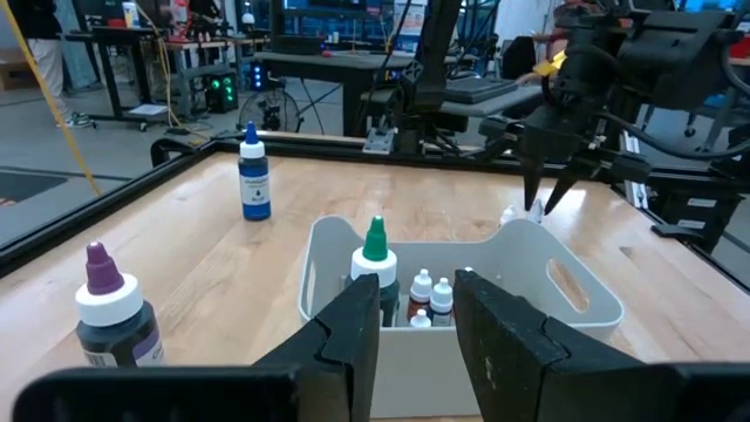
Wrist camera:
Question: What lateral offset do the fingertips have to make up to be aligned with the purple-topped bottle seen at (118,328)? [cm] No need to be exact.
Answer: left: 14

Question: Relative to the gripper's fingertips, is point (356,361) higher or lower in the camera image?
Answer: lower

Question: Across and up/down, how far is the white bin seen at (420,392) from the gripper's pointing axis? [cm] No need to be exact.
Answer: right: 1; down: 12

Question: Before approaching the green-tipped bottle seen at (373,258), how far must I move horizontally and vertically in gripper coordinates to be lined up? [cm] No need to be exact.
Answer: left: 1; down: 5

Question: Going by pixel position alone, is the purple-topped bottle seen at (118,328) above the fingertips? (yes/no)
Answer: no

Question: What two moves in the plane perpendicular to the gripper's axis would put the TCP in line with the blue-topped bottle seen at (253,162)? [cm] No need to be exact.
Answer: left: 15; down: 4

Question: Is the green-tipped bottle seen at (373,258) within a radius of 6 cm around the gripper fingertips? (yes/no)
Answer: no

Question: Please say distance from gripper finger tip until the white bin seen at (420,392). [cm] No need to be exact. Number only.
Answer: 15

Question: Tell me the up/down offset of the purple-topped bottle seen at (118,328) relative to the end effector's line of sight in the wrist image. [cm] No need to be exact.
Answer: down: 6

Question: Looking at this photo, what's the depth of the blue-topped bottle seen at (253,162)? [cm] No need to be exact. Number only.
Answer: 43

